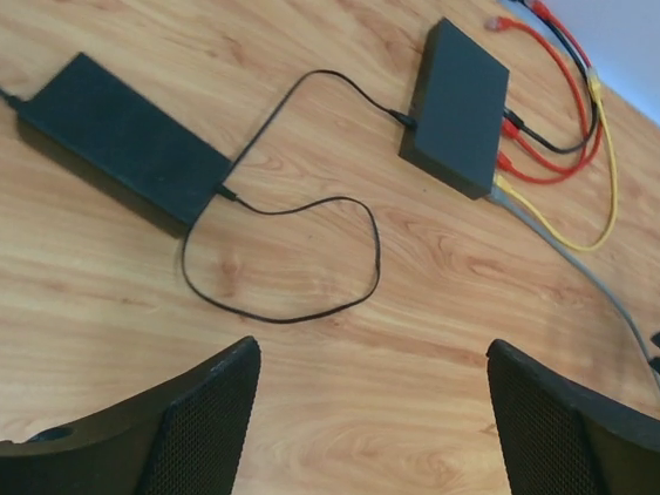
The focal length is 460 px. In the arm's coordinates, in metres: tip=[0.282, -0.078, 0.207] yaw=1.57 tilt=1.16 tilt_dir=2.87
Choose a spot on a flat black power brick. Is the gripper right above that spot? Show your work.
Flat black power brick: at (123, 140)
Going straight down, the gripper lands at: (223, 366)
Error right in the image ≈ -0.078 m
Error up in the image ≈ 0.136 m
Image right, in the arm's axes = (cos(yaw), sin(yaw)) = (cos(1.57), sin(1.57)) = (0.001, 1.000)
Image up, in the arm's axes = (-sin(yaw), cos(yaw)) = (-1.000, 0.001)
Move = error right · image right + error up · image up = -0.078 · (0.001, 1.000) + 0.136 · (-1.000, 0.001) = (-0.136, -0.078) m
Goal = tip + move = (0.282, -0.078) + (-0.136, -0.078) = (0.146, -0.156) m
Length of the move = √((-0.136)² + (-0.078)²) = 0.157 m
Lined up (within 0.02 m)? 0.157 ≥ 0.02, so no
